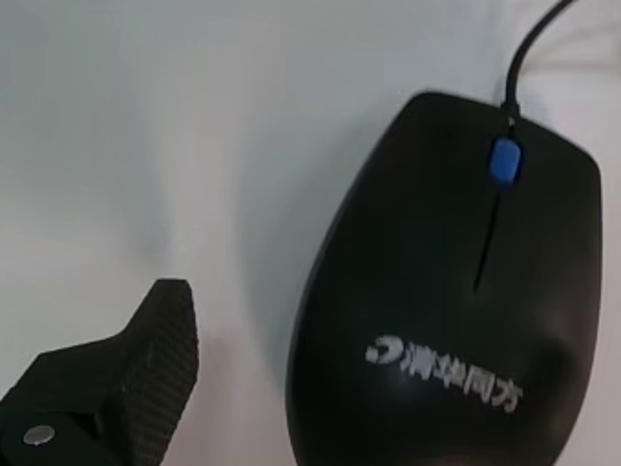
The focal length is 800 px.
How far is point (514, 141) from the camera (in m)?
0.193
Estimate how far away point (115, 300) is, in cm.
18.1
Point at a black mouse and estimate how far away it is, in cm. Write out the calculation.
Pixel: (444, 342)
Opposite edges: (304, 294), (591, 366)
Span in pixels = √((591 − 304)² + (366 − 294)²) = 296 px
Physical span ≈ 6.4 cm
Depth = focal length × physical span / span in pixels = 800 × 6.4 / 296 = 17.3 cm
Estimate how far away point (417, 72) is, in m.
0.228
